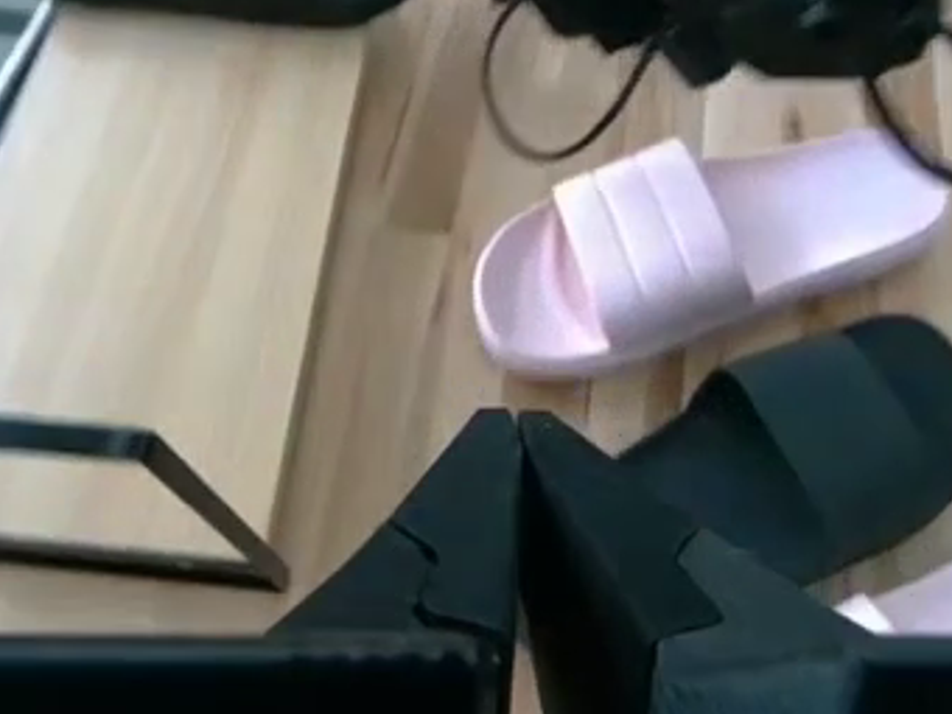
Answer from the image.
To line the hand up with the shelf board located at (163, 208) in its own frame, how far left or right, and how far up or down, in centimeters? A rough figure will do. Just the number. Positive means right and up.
(-16, -6)
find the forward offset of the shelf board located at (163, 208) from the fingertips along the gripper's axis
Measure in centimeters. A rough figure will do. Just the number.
37
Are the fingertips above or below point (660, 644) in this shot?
above
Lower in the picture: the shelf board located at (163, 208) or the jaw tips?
the jaw tips
